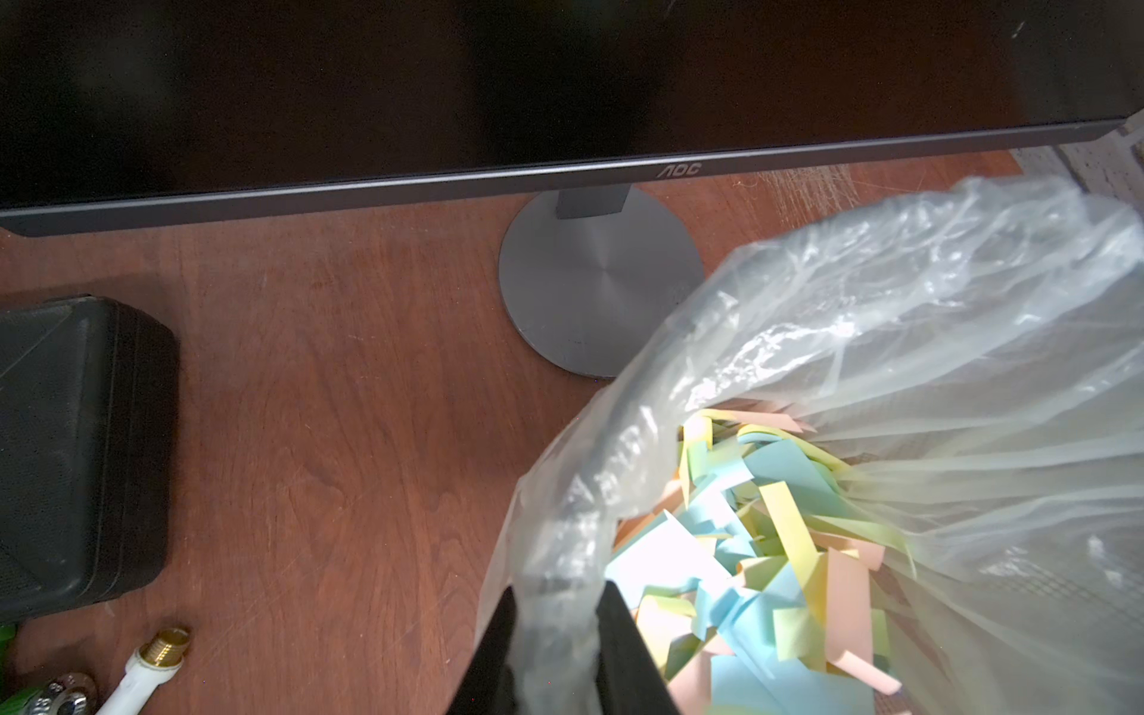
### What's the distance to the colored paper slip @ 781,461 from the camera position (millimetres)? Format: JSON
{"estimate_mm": 192}

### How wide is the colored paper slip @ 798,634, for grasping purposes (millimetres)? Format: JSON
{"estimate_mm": 21}

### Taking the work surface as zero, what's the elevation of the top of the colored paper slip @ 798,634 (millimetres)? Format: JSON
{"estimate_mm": 150}

